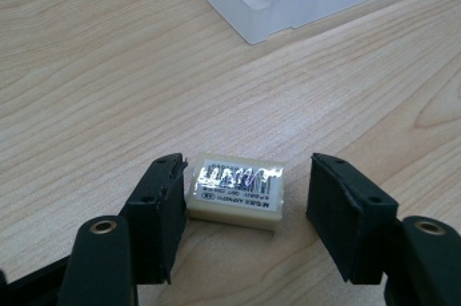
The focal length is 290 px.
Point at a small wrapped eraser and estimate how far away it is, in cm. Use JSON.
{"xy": [236, 192], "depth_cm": 10.1}
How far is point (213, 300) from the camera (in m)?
0.09
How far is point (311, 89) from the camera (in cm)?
14.0
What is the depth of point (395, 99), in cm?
13.7
